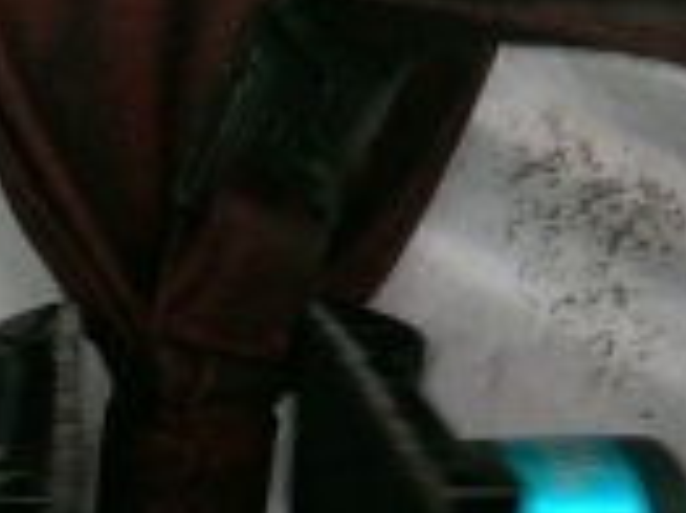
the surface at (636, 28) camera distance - 10.1 cm
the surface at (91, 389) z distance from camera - 9.8 cm
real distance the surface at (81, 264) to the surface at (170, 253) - 0.8 cm
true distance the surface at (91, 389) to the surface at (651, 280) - 5.9 cm
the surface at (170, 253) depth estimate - 9.5 cm
